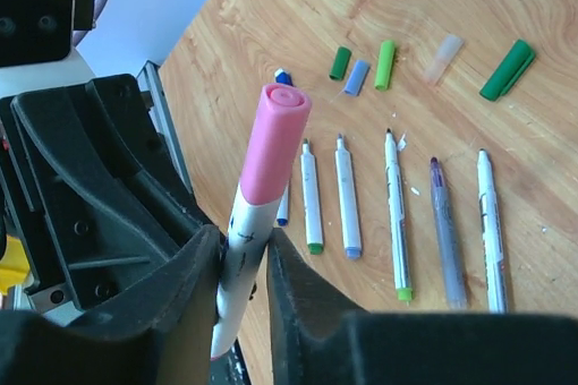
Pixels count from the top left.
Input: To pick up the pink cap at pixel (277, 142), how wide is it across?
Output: 12 mm
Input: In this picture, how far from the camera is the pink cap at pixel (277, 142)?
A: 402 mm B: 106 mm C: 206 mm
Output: B: 106 mm
